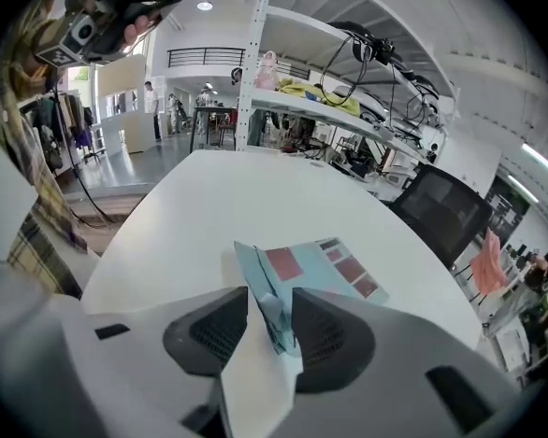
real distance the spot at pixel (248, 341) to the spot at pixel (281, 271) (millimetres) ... 76
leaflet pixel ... (311, 266)
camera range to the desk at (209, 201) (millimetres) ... 238
